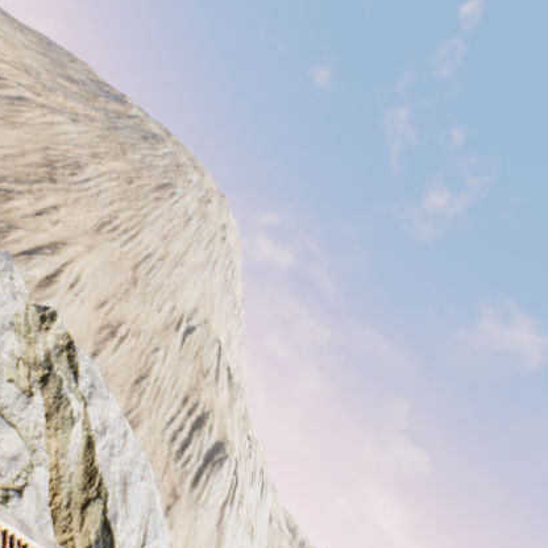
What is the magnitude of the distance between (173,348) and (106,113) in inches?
1540

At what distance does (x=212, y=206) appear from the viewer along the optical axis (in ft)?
252

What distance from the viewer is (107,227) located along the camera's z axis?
150ft

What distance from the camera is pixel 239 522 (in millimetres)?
44731

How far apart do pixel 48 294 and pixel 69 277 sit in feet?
10.3

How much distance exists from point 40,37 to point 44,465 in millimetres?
83236

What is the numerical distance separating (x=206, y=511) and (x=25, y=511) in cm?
3041

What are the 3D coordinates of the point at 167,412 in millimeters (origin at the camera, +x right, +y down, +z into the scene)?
(-9502, 12307, 41378)

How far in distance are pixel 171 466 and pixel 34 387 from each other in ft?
87.5

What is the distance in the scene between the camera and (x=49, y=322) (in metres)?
16.6

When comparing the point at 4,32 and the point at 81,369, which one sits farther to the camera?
the point at 4,32

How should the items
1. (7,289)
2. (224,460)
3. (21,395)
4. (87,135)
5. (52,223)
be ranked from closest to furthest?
(21,395), (7,289), (52,223), (224,460), (87,135)

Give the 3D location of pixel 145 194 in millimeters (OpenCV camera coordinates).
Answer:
(-16673, -10783, 56340)

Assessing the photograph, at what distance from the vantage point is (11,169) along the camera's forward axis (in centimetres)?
3804

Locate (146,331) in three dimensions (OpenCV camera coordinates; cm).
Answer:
(-1267, 540, 4506)

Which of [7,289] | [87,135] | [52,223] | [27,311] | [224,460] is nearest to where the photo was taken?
[7,289]

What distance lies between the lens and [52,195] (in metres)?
40.3

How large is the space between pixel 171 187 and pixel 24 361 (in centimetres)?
5155

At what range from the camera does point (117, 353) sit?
39.0 meters

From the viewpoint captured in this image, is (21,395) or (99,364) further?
(99,364)

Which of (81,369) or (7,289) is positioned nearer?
(7,289)

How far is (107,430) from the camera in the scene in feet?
53.5

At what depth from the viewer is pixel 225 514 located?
134 ft
